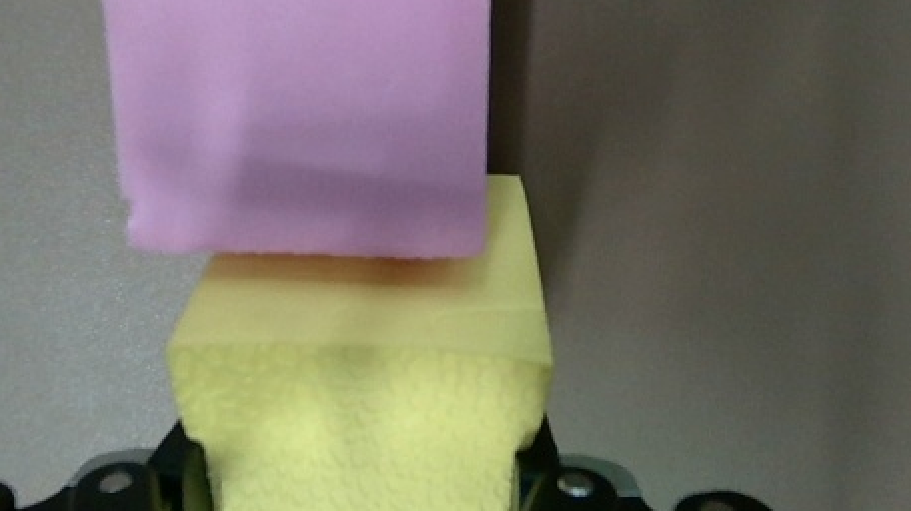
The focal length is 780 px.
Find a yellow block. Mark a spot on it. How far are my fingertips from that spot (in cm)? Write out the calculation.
Where the fingertips would meet: at (371, 438), depth ≈ 16.4 cm
Yellow block: at (362, 398), depth ≈ 12.0 cm
Ahead = object depth - fingertip depth = 12.0 - 16.4 = -4.4 cm
Right of the fingertips ≈ 0.1 cm
Down from the fingertips ≈ -2.3 cm
Straight-line distance = √(ahead² + right² + down²) = √((-4.4)² + 0.1² + (-2.3)²) = 5.0 cm
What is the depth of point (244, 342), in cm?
11.7
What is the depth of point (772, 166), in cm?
19.2
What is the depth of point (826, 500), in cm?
22.4
